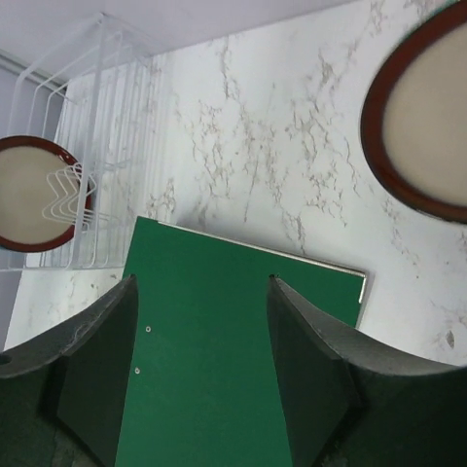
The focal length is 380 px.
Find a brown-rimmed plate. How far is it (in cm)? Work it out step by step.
Position in the image: (8, 190)
Opposite edges: (16, 250), (20, 136)
Apparent size = √((20 − 16)² + (250 − 136)²) = 114 px
True size ≈ 19.5 cm
Depth = focal length × true size ÷ apparent size = 380 × 19.5 ÷ 114 = 65.0 cm
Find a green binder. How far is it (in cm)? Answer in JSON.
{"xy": [202, 408], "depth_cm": 42.1}
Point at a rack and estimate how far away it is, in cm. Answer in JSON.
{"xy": [98, 68], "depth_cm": 59.5}
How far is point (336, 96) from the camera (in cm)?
42.4
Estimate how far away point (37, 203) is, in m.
0.659
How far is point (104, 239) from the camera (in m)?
0.670
